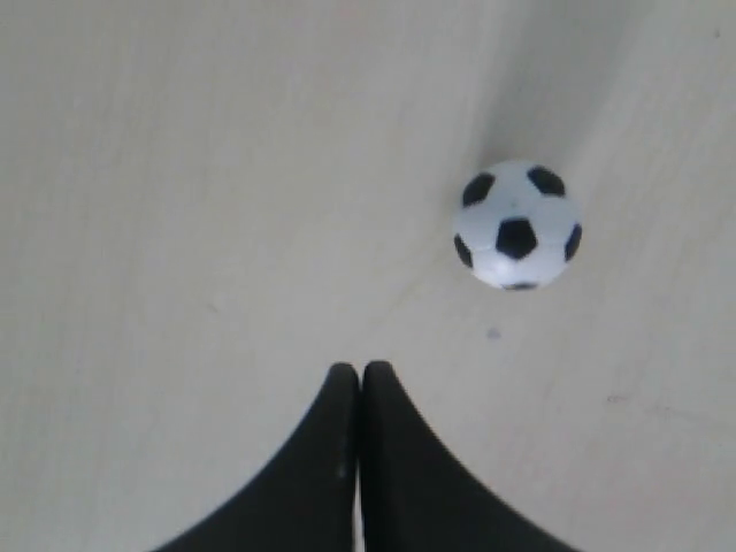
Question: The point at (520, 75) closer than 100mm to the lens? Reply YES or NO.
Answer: NO

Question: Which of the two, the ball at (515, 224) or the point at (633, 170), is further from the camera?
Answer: the point at (633, 170)

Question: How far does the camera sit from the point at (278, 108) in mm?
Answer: 163mm

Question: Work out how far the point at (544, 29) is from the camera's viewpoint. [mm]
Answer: 160mm

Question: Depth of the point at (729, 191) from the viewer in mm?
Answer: 177mm

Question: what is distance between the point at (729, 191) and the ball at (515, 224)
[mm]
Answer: 85mm

